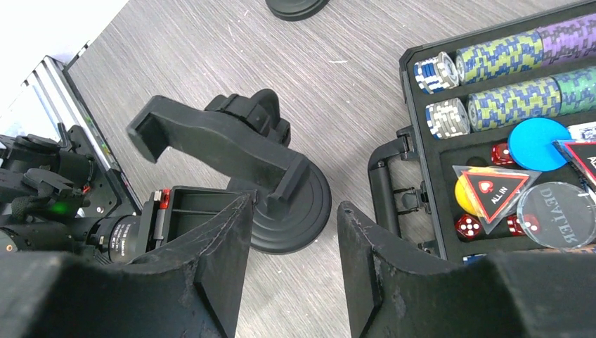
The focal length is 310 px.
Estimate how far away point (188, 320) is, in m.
0.066
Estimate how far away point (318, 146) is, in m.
0.409
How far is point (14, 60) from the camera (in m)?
0.615
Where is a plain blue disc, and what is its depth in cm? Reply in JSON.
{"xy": [535, 153], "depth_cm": 27.3}
